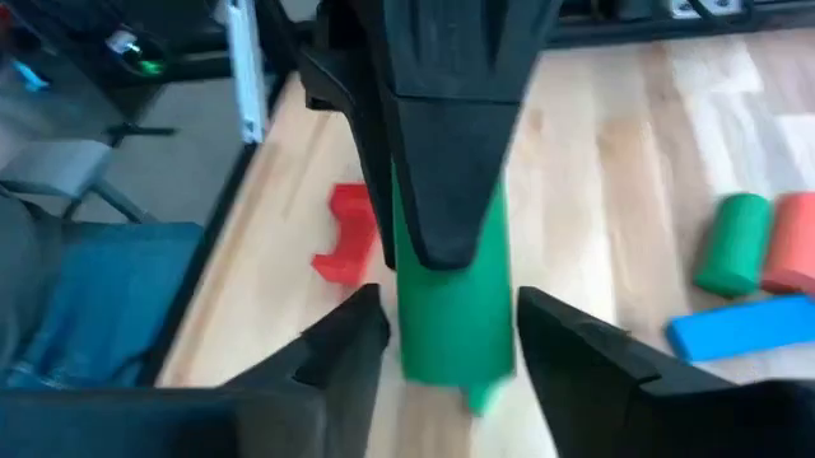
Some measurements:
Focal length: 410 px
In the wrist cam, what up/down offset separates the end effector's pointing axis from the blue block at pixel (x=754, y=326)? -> 7.7 cm down
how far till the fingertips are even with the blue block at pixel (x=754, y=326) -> 10.2 cm
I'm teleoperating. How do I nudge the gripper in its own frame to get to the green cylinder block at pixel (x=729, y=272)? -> 17.1 cm to the right, 5.2 cm down and 11.9 cm forward
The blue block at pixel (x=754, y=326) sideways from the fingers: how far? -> 18.1 cm to the right
